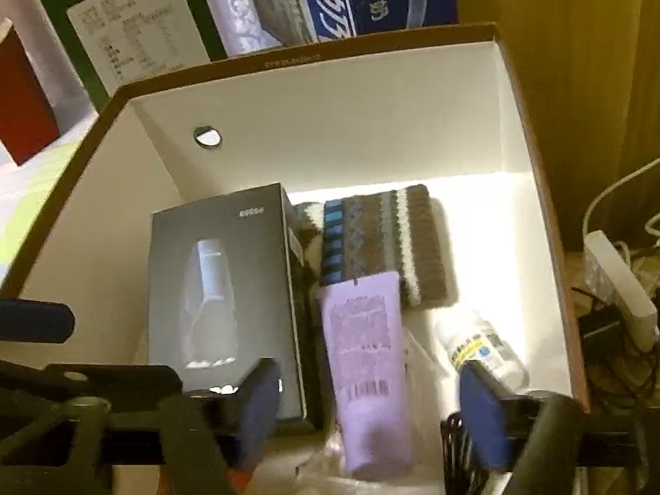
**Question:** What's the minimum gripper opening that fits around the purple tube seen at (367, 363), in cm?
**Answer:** 3.4 cm

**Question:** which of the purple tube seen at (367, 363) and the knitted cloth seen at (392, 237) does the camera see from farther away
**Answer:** the knitted cloth

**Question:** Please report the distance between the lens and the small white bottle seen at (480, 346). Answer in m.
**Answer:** 0.245 m

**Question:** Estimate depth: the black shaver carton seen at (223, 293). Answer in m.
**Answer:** 0.252 m

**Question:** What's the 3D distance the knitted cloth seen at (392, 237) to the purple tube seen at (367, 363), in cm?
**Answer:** 9.4 cm

